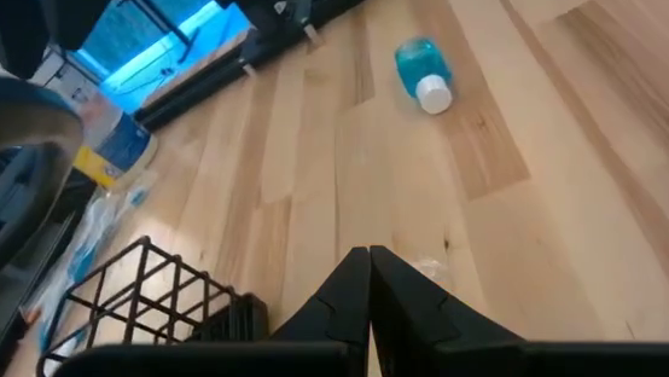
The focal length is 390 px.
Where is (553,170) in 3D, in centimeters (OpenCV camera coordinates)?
(12.4, -1.0, 22.1)

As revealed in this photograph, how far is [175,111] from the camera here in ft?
2.09

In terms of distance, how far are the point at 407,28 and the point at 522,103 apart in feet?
0.61

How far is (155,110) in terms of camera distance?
67.3 cm

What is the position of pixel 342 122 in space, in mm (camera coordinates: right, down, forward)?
(7, -61, 368)

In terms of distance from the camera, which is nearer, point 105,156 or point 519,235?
point 519,235

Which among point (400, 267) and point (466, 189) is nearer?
point (400, 267)

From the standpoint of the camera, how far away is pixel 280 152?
1.297 ft

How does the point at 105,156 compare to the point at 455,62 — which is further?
the point at 105,156

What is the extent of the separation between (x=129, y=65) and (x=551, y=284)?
5365mm

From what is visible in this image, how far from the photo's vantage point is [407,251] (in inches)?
9.52

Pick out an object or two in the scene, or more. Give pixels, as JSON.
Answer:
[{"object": "station", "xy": [145, 299]}]

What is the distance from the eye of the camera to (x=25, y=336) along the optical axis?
462mm

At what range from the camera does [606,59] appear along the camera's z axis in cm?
24.6

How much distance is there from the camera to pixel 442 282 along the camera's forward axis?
0.712ft

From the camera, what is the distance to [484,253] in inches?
8.42

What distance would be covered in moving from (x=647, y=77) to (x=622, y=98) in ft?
0.06

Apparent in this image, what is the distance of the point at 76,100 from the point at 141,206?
6.37 inches
